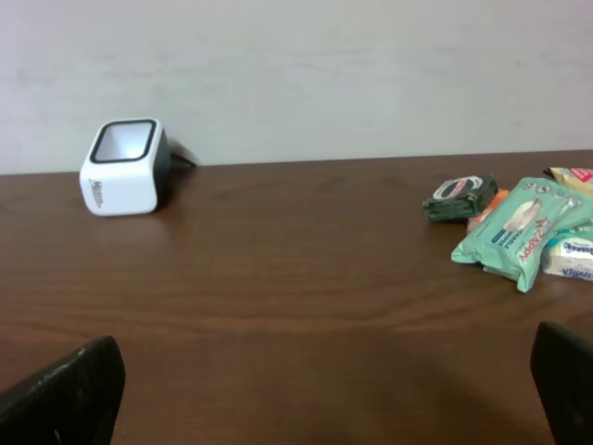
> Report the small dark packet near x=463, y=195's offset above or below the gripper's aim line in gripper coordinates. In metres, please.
0.08 metres down.
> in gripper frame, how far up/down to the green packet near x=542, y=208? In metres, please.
0.07 metres down.
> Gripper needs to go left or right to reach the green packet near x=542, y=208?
Right.
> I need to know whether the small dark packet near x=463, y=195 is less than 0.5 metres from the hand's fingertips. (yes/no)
Yes.
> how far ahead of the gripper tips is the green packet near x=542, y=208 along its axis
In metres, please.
0.27 metres.
